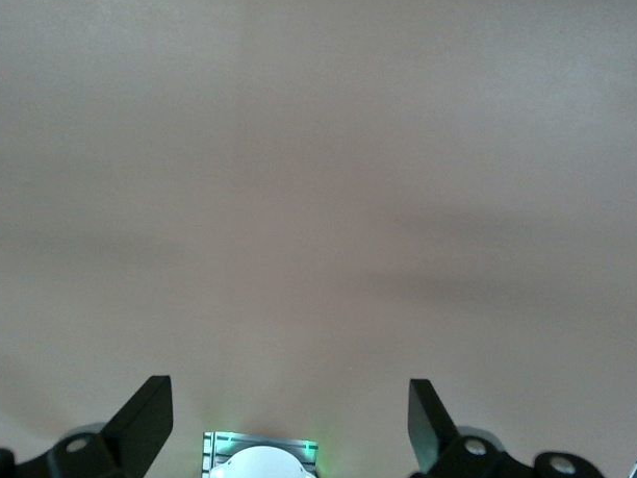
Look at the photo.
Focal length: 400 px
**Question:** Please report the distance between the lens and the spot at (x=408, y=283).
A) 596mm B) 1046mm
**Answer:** A

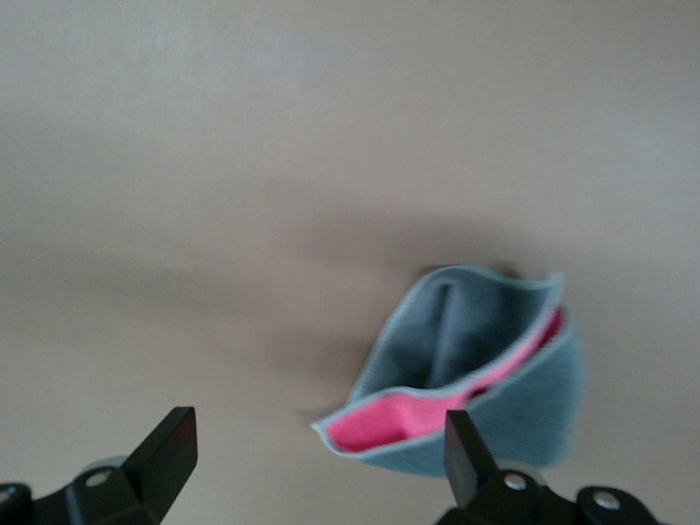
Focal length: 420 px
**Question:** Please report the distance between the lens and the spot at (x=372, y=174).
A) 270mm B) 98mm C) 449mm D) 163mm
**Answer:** A

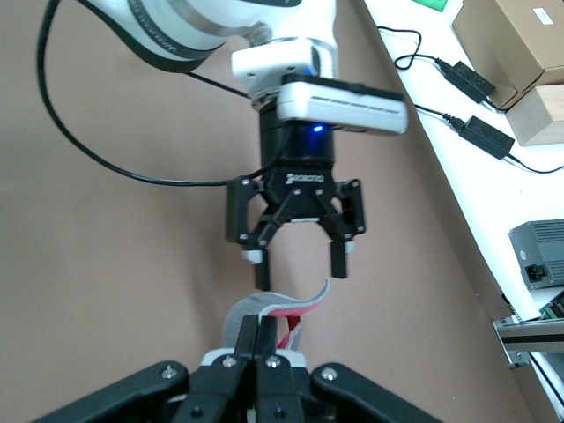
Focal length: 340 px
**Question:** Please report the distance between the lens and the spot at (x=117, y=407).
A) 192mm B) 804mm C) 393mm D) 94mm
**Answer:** D

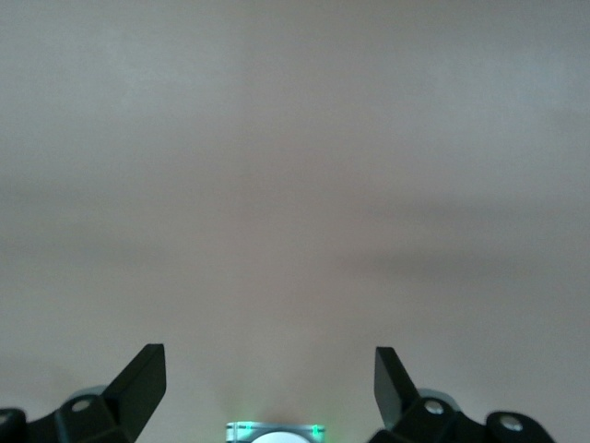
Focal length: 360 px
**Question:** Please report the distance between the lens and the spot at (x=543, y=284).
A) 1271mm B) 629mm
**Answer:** B

